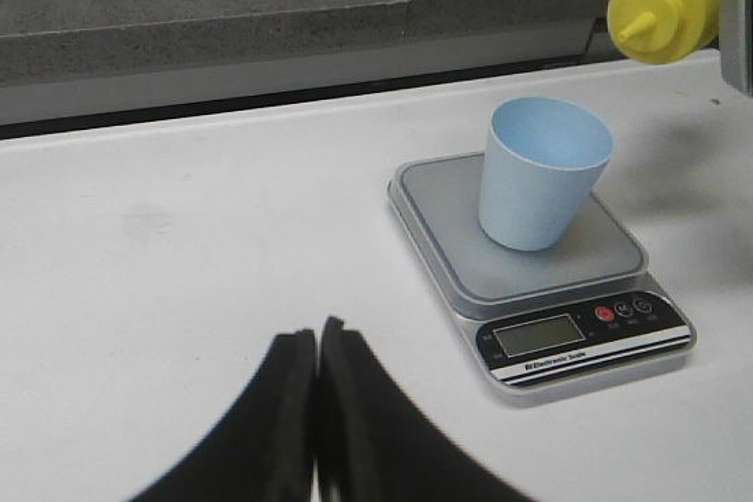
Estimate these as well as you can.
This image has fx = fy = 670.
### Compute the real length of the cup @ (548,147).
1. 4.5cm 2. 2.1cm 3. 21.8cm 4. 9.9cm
4

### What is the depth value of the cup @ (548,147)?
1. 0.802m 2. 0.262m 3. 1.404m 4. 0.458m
4

